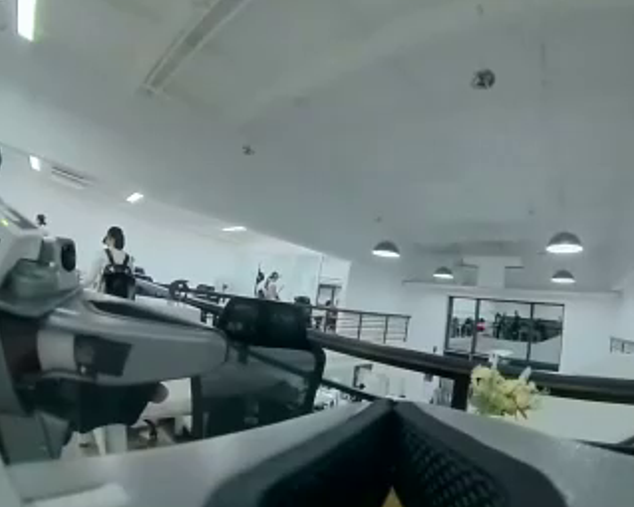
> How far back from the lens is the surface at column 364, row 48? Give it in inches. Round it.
99
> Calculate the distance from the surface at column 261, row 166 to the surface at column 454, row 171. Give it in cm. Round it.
282
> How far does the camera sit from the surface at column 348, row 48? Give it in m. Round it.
2.56
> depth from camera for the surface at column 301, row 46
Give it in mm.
2678
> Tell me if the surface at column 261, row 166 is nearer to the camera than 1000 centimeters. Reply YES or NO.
YES.
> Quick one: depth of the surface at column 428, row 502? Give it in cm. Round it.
7
